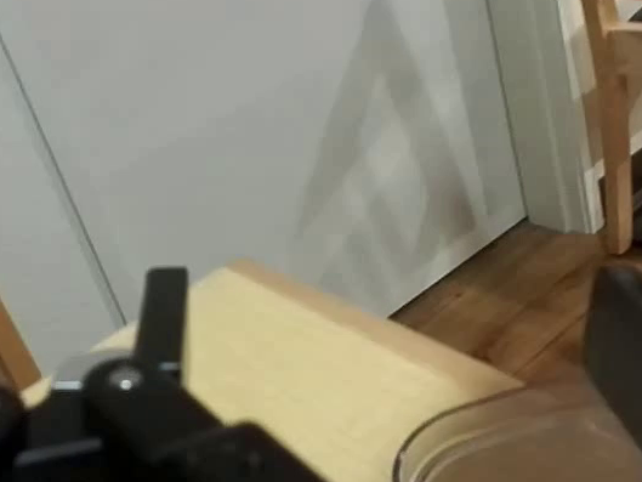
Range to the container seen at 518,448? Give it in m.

It's roughly 0.34 m from the lens.

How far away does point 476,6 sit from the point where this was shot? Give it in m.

The depth is 1.74 m.

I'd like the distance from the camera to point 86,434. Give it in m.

0.11 m.

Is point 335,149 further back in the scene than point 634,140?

No

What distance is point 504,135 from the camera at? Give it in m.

Roughly 1.87 m from the viewpoint.

